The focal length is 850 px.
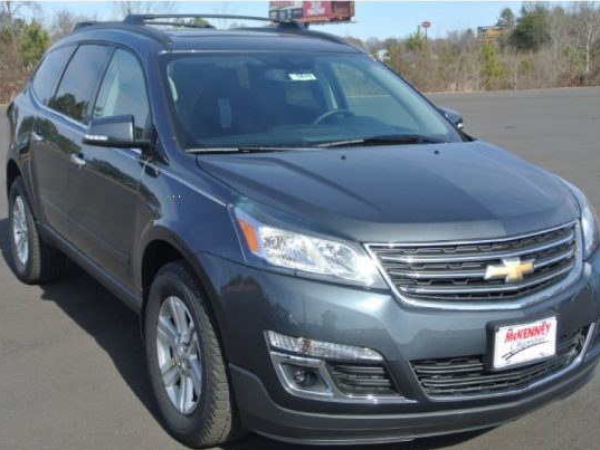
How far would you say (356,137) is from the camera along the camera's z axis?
4.59 metres

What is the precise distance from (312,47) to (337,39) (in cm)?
55

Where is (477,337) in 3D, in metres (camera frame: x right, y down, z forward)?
(0.69, 0.44, 3.30)

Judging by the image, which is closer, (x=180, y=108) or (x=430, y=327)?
(x=430, y=327)

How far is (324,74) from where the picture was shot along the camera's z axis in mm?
5181

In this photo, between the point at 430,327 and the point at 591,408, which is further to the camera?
the point at 591,408

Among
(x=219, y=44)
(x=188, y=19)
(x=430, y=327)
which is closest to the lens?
(x=430, y=327)

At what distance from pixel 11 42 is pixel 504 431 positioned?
3774cm

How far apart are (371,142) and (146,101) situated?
122cm

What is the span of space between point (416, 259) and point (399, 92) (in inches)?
89.9

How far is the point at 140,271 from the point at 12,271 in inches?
125

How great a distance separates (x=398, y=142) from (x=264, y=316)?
65.4 inches

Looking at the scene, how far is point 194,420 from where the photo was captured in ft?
12.3

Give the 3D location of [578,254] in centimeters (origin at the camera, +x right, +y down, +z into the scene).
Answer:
(123, 13, 377)

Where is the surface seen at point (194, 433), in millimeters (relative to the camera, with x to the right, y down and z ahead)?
(-465, 926, 3760)

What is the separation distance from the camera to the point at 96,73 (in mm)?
5431

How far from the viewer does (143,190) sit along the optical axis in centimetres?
425

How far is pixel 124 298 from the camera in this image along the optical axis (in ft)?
15.4

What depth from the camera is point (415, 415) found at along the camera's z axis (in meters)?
3.33

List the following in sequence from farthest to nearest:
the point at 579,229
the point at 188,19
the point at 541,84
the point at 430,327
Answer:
the point at 541,84 > the point at 188,19 > the point at 579,229 > the point at 430,327

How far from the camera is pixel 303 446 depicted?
3.97 meters

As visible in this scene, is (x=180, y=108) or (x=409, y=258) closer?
(x=409, y=258)

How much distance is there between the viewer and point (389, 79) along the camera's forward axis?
18.1 feet
